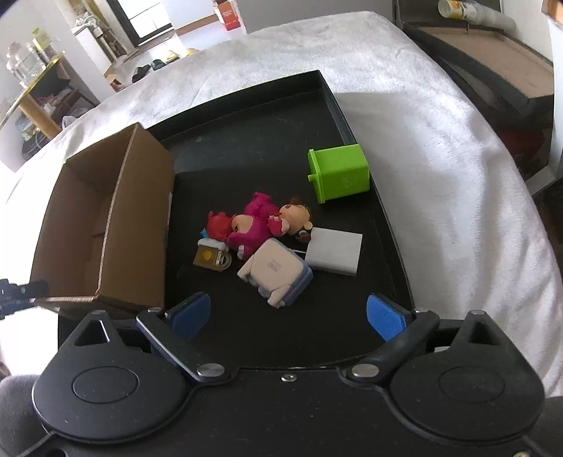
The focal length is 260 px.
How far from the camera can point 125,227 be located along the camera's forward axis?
0.203m

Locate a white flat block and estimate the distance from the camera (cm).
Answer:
[334, 251], 22.5 cm

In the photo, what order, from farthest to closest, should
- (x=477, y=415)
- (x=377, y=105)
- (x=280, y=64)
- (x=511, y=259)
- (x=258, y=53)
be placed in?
(x=258, y=53), (x=280, y=64), (x=377, y=105), (x=511, y=259), (x=477, y=415)

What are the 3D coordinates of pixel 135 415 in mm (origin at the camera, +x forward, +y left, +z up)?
(36, 31, -37)

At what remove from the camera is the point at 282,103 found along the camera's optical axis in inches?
13.53

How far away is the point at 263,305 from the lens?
0.763ft

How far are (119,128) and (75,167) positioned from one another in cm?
25.9

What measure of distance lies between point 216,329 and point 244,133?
25.0cm

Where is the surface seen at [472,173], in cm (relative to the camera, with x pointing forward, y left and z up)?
(22.7, -19.8, 6.2)

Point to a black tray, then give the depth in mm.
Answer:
[267,140], 318 mm

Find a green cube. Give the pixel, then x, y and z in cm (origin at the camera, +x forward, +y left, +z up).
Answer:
(339,174), at (22.5, -4.5, 5.1)

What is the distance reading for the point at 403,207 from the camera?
239 millimetres

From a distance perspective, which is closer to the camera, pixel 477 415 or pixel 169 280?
pixel 477 415

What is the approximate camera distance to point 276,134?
0.319m

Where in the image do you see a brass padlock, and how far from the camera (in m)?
(211, 258), 0.244 m

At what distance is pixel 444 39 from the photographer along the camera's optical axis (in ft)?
1.262

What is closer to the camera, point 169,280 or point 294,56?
point 169,280

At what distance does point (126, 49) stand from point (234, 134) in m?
3.443

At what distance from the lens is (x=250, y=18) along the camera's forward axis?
1148mm

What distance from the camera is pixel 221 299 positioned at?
0.797ft

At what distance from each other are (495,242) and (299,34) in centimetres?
55.0
